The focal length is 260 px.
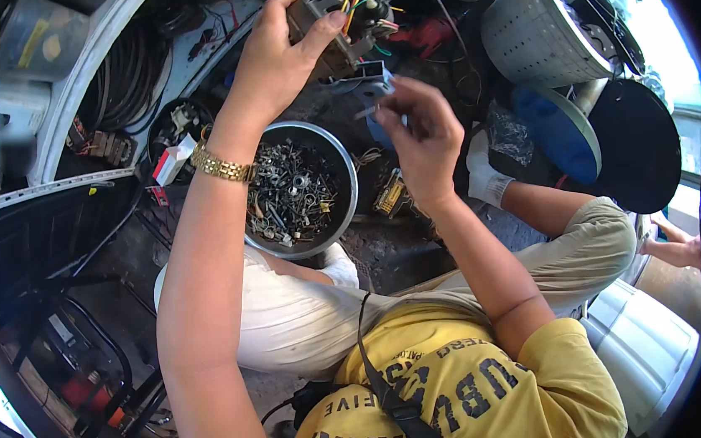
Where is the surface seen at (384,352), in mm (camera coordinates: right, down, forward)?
(47, 171, 301)

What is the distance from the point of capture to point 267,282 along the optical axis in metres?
0.276

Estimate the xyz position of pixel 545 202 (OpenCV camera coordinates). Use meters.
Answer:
(0.379, -0.030, 0.393)

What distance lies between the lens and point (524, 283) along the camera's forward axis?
10.60 inches

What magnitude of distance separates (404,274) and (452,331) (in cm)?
41.6

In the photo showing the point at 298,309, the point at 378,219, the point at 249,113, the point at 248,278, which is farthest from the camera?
the point at 378,219

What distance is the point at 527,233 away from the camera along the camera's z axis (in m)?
0.679

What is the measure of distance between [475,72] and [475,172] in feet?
0.940

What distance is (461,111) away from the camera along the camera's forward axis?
0.613 meters

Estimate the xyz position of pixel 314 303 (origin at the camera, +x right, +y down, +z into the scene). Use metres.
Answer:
(-0.045, 0.111, 0.327)

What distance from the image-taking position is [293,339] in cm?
29.3

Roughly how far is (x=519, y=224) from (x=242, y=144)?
792 mm

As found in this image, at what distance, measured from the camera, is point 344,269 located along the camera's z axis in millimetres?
552

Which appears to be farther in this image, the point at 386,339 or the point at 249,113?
the point at 386,339

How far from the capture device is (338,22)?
0.165m

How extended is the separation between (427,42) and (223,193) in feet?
1.966

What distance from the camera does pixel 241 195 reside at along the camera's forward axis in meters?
0.185

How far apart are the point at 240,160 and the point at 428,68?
1.931 ft

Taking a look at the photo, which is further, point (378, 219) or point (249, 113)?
point (378, 219)

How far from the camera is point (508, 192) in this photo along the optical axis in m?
0.460

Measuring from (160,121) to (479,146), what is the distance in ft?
2.590

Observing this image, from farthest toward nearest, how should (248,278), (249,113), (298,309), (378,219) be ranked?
(378,219) → (298,309) → (248,278) → (249,113)
